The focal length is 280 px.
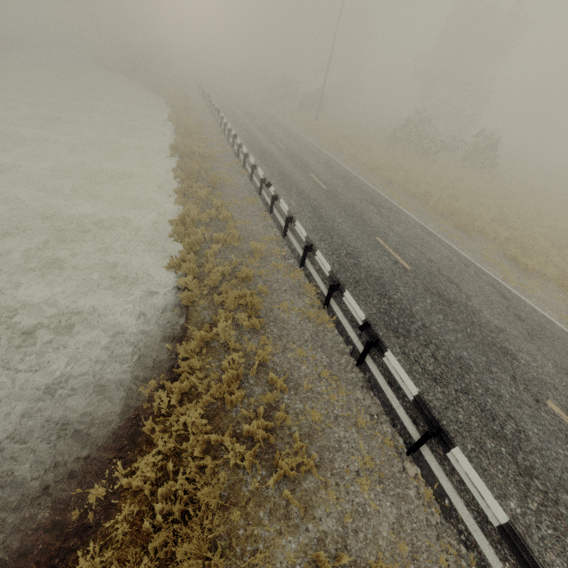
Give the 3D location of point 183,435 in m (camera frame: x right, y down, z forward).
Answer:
(-1.88, 2.82, 5.30)

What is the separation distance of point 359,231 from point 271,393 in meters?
8.56

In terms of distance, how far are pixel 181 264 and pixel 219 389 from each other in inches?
164

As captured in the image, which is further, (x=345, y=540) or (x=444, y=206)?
(x=444, y=206)

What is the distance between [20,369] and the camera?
19.8 ft

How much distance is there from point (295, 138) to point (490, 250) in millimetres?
17687

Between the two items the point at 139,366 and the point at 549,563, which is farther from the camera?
the point at 139,366

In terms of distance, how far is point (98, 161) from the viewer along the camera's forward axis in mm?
15930

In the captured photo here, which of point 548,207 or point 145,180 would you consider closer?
point 145,180

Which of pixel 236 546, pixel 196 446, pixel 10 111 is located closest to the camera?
pixel 236 546

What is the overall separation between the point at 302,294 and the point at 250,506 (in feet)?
17.7

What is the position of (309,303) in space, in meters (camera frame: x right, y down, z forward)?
(0.75, 0.59, 8.40)

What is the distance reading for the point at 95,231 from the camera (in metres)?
10.7

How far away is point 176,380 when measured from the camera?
6.15m

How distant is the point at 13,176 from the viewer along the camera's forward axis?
43.1ft

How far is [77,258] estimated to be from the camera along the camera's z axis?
9.27 m

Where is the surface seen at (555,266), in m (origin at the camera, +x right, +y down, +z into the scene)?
(12.28, -0.78, 12.86)

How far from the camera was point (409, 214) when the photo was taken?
1477cm

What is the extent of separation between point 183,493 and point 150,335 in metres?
3.80

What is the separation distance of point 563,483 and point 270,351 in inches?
235

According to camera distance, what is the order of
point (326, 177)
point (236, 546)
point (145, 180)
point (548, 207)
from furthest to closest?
point (548, 207) > point (326, 177) > point (145, 180) > point (236, 546)
